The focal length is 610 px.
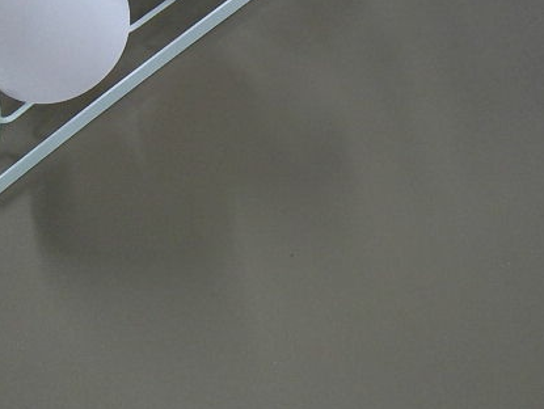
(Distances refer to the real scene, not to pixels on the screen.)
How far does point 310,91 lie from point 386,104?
0.148 feet

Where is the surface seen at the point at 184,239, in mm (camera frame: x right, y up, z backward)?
(-50, -20, -355)

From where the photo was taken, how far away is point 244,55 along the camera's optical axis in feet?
1.194

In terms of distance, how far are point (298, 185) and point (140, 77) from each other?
113 mm

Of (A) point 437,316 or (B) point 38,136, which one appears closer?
(A) point 437,316

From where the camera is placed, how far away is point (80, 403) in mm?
351

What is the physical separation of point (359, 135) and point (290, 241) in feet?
0.239

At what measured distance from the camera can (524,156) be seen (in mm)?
335

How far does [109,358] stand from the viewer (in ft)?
1.154

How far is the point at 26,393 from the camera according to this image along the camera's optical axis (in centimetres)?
35.5

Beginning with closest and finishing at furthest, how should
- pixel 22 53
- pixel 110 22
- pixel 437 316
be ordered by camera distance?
pixel 22 53
pixel 110 22
pixel 437 316

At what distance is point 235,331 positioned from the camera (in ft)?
1.130

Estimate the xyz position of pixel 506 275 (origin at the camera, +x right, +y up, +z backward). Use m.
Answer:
(0.129, -0.039, -0.328)

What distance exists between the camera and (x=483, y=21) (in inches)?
13.68

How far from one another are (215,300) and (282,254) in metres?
0.046

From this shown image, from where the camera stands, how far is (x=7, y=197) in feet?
1.221

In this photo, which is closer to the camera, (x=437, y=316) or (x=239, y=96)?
(x=437, y=316)

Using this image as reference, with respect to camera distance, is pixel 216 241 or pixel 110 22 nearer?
pixel 110 22

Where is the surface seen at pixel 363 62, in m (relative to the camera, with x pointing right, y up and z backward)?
(0.054, 0.083, -0.354)

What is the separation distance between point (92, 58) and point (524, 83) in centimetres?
23.3

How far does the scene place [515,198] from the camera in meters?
0.333

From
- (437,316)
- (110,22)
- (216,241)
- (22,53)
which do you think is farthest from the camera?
(216,241)

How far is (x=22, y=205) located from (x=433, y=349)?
9.87 inches
